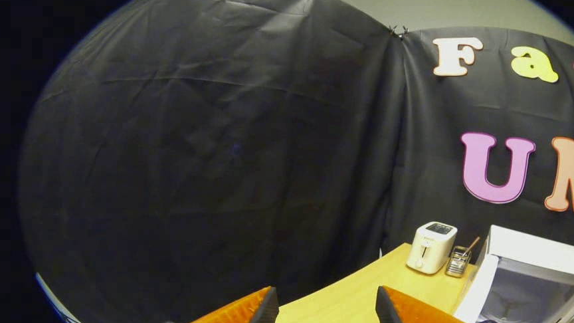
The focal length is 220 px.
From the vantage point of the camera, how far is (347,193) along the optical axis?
2.497ft

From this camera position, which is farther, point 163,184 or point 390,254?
point 390,254

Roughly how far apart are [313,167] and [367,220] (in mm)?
435

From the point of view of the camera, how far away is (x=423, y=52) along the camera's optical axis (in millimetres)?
852

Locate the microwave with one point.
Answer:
(542, 278)

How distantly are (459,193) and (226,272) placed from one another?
943mm

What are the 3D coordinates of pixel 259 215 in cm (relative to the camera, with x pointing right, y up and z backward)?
(-8.3, -17.2, -58.8)

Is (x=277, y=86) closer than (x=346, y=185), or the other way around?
(x=277, y=86)

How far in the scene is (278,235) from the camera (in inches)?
24.21

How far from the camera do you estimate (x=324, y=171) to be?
709 millimetres

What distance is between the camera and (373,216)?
90.5cm

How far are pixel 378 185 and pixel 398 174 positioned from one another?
0.146 metres

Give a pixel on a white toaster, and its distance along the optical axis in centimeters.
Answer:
[431,246], 50.2 centimeters

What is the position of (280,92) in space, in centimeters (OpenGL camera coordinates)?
(-2.7, 24.3, -63.0)

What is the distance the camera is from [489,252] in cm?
22.3

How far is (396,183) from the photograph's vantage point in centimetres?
92.6

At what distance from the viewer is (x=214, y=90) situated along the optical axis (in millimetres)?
534

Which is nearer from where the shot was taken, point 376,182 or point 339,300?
point 339,300

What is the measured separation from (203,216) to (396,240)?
0.885 meters

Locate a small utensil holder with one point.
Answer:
[459,260]
